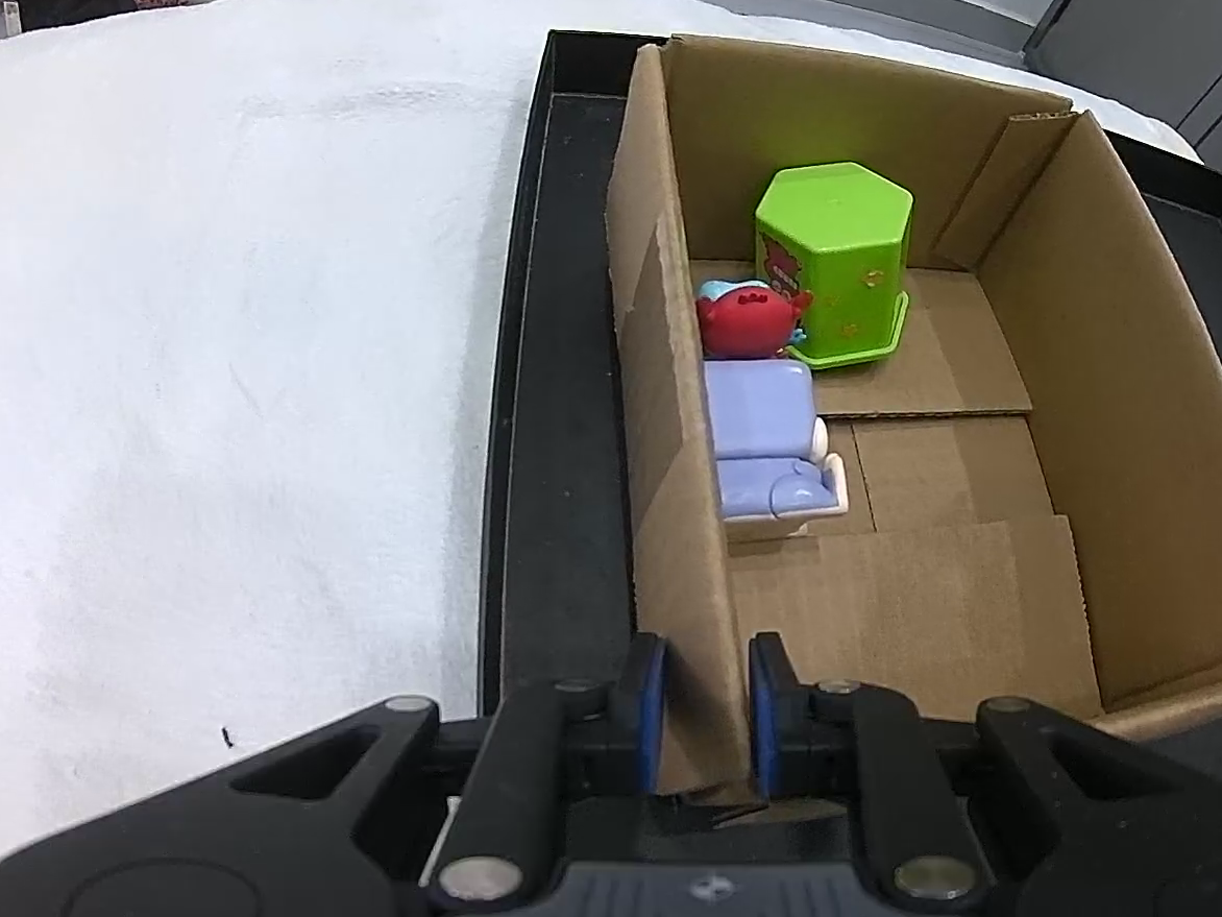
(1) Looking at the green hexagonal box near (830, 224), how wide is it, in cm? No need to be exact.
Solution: Best guess: 5 cm.
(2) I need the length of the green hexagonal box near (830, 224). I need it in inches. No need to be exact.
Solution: About 3 in.
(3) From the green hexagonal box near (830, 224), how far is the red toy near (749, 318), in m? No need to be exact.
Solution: Roughly 0.05 m.
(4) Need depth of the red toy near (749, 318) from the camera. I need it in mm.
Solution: About 207 mm.
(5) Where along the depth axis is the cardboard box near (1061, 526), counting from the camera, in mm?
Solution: 255 mm from the camera.
